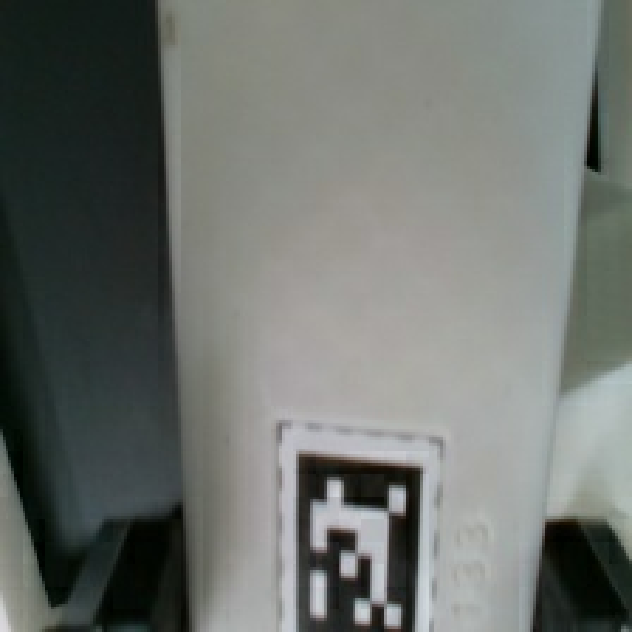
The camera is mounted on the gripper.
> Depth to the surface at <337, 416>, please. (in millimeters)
around 65 mm
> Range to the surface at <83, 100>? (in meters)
around 0.230 m
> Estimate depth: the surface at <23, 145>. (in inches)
around 9.2 in
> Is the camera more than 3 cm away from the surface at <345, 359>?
yes
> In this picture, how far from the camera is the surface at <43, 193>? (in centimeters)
around 23.8 cm
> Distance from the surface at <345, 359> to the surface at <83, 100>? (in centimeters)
around 21.9 cm
